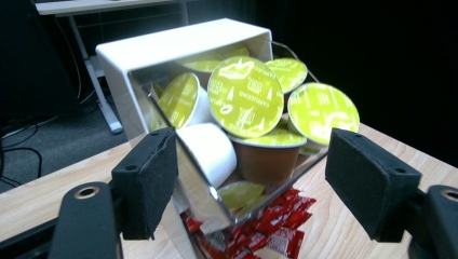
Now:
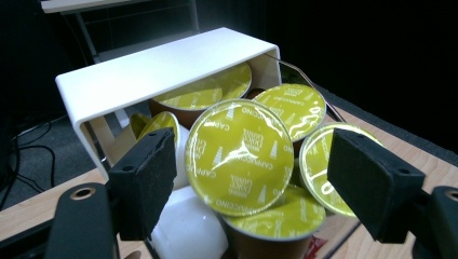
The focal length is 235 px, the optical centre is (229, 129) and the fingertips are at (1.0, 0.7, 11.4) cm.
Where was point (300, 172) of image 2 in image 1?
[289, 119]
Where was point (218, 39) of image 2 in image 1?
[220, 26]
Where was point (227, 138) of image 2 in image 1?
[236, 82]
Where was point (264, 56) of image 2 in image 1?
[259, 39]
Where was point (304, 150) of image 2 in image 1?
[291, 100]
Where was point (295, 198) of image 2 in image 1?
[285, 133]
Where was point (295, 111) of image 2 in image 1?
[284, 74]
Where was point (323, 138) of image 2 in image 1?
[305, 91]
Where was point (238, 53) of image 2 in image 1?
[238, 35]
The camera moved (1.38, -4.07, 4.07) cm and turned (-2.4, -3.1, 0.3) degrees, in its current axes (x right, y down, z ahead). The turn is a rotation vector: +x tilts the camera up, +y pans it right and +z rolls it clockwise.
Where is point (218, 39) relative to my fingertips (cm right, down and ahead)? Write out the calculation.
In image 1: (220, 26)
Lens distortion: small
Corrected for the turn = (220, 26) rotated by (2.4, 3.1, -0.3) degrees = (232, 14)
Disparity in y = 14 − 39 = -25 px
Pixels from centre = 14 − 129 = -115 px
Depth = (focal length × move down − pixels from centre × move ahead) ÷ disparity = (235 × (-4.07) − (-115) × 4.07) ÷ (-25) = (-956.45 − (-468.05)) ÷ (-25) = -488.4 ÷ (-25) = 19.5 cm
Right of the camera = (x − centre x) × depth ÷ focal length = (218 − 229) × 19.5 ÷ 235 = -0.9 cm
Down from the camera = (y − centre y) × depth ÷ focal length = (39 − 129) × 19.5 ÷ 235 = -7.5 cm
Offset = (right, down, depth) − fingertips = (-0.9, -7.5, 19.5) − (1.0, 0.7, 11.4) = (-1.9, -8.2, 8.1) cm
Between the fingers? no
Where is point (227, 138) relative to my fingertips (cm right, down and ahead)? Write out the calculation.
In image 1: (236, 82)
Lens distortion: small
Corrected for the turn = (236, 82) rotated by (2.4, 3.1, -0.3) degrees = (249, 71)
Disparity in y = 71 − 138 = -67 px
Pixels from centre = 71 − 129 = -58 px
Depth = (focal length × move down − pixels from centre × move ahead) ÷ disparity = (235 × (-4.07) − (-58) × 4.07) ÷ (-67) = (-956.45 − (-236.06)) ÷ (-67) = -720.39 ÷ (-67) = 10.8 cm
Right of the camera = (x − centre x) × depth ÷ focal length = (227 − 229) × 10.8 ÷ 235 = -0.1 cm
Down from the camera = (y − centre y) × depth ÷ focal length = (138 − 129) × 10.8 ÷ 235 = 0.4 cm
Offset = (right, down, depth) − fingertips = (-0.1, 0.4, 10.8) − (1.0, 0.7, 11.4) = (-1.1, -0.3, -0.6) cm
Between the fingers? yes
